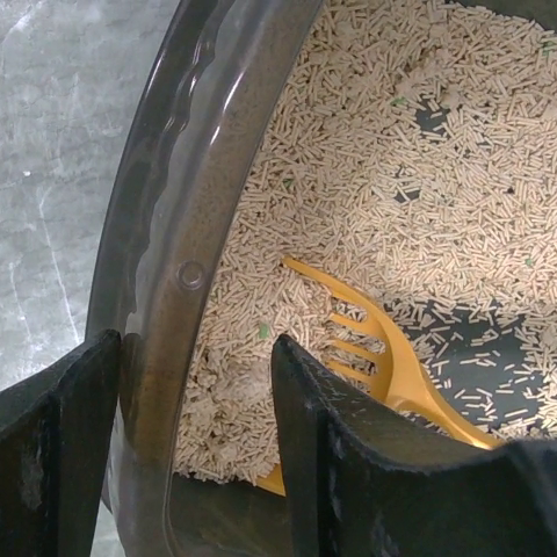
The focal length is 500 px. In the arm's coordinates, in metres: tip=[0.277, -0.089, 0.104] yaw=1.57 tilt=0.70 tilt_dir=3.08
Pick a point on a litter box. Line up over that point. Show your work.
Litter box: at (233, 40)
Going straight down, the gripper lands at: (196, 340)
Error right in the picture ≈ 0.009 m
Error up in the picture ≈ 0.080 m
Picture right, in the arm's axes = (cos(yaw), sin(yaw)) = (cos(1.57), sin(1.57)) = (0.001, 1.000)
Picture up, in the arm's axes = (-sin(yaw), cos(yaw)) = (-1.000, 0.001)
Move = error right × picture right + error up × picture up = 0.009 × (0.001, 1.000) + 0.080 × (-1.000, 0.001) = (-0.080, 0.009) m
New position = tip + move = (0.277, -0.089) + (-0.080, 0.009) = (0.197, -0.080) m
Length of the move = √((-0.080)² + 0.009²) = 0.081 m
Already lined up (within 0.02 m)? 0.081 ≥ 0.02, so no
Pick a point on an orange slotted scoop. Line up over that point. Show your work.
Orange slotted scoop: at (400, 385)
Going straight down, the gripper lands at: (196, 340)
Error right in the picture ≈ 0.101 m
Error up in the picture ≈ -0.050 m
Picture right, in the arm's axes = (cos(yaw), sin(yaw)) = (cos(1.57), sin(1.57)) = (0.001, 1.000)
Picture up, in the arm's axes = (-sin(yaw), cos(yaw)) = (-1.000, 0.001)
Move = error right × picture right + error up × picture up = 0.101 × (0.001, 1.000) + (-0.050) × (-1.000, 0.001) = (0.050, 0.101) m
New position = tip + move = (0.277, -0.089) + (0.050, 0.101) = (0.327, 0.012) m
Length of the move = √(0.050² + 0.101²) = 0.113 m
Already lined up (within 0.02 m)? 0.113 ≥ 0.02, so no
